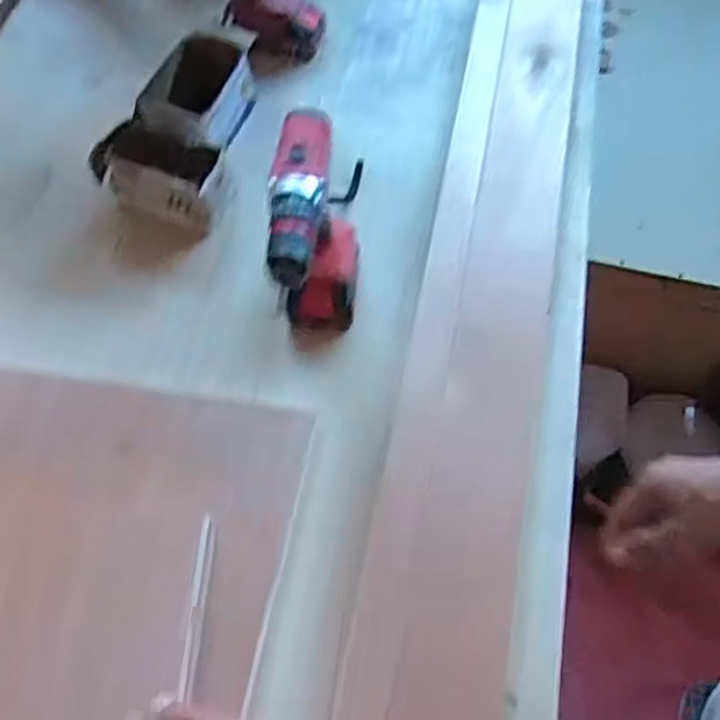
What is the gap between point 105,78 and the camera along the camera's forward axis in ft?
3.774

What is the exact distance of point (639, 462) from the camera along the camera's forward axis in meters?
1.462

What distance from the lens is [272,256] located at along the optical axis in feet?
2.414

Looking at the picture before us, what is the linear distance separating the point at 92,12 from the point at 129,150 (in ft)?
1.236

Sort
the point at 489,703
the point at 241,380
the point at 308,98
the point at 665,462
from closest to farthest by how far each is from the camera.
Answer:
the point at 665,462
the point at 489,703
the point at 241,380
the point at 308,98

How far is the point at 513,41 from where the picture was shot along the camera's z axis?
110.7 cm

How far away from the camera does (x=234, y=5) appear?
44.57 inches

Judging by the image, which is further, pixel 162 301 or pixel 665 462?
pixel 162 301

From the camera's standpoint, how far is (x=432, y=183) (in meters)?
1.065

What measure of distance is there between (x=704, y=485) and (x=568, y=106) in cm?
61.6

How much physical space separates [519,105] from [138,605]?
0.734 m

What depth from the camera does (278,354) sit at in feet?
2.910

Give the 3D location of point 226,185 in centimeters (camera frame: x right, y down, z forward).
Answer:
(-15.3, -20.1, 97.2)

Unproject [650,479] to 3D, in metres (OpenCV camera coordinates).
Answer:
(0.238, 0.098, 0.633)

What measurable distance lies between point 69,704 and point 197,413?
303mm

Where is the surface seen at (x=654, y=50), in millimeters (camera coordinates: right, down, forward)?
(594, -623, 1609)

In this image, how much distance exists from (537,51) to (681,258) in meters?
0.497

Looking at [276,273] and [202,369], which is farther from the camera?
[202,369]

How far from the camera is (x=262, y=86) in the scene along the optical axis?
44.30 inches

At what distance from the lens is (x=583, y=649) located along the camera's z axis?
141.3 cm

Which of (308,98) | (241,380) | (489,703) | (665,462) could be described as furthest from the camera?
(308,98)

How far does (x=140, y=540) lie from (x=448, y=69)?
0.725 m

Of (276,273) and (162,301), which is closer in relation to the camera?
(276,273)
